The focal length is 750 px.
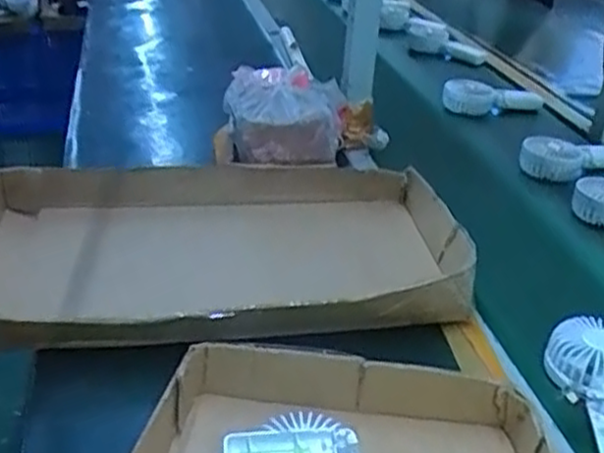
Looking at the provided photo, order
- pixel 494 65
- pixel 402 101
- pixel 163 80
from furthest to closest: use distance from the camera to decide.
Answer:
pixel 494 65 → pixel 163 80 → pixel 402 101

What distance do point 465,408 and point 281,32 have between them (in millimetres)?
1243

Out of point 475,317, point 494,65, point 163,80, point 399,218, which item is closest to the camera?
point 475,317

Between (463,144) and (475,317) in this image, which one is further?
(463,144)

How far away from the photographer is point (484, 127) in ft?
4.580

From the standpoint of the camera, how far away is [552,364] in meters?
0.687

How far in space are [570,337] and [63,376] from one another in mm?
469

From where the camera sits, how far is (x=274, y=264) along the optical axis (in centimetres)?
111.3

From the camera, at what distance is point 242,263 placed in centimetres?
108.4

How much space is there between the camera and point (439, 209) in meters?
0.898

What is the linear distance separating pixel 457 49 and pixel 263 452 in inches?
53.12

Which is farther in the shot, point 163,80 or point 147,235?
point 163,80

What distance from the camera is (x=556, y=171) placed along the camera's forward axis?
1.119 m

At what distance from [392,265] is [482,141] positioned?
1.303 feet

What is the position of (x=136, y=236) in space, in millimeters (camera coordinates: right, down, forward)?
(-221, 13, 1001)

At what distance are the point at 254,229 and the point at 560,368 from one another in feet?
1.563

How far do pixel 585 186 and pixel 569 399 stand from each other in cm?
44.9

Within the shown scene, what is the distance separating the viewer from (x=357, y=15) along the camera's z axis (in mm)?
1085

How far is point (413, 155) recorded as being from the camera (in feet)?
4.466

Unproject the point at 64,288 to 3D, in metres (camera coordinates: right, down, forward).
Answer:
(-0.330, 0.086, 1.042)

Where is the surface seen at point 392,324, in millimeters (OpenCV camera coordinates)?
(89, 97, 742)

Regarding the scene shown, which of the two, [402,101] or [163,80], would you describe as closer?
[402,101]

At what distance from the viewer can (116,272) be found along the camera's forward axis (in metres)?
1.037
